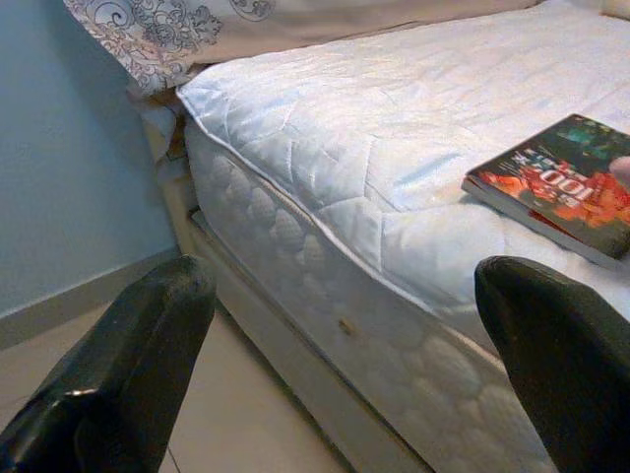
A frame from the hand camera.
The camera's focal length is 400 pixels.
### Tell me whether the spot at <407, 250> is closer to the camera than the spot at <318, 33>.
Yes

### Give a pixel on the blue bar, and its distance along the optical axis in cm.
I can't spot any blue bar.

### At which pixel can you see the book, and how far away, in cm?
<557, 188>, 34.2 centimetres

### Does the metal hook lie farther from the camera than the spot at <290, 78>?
This photo doesn't show any metal hook.

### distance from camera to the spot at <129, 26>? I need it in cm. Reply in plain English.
It's about 68.9 centimetres away.

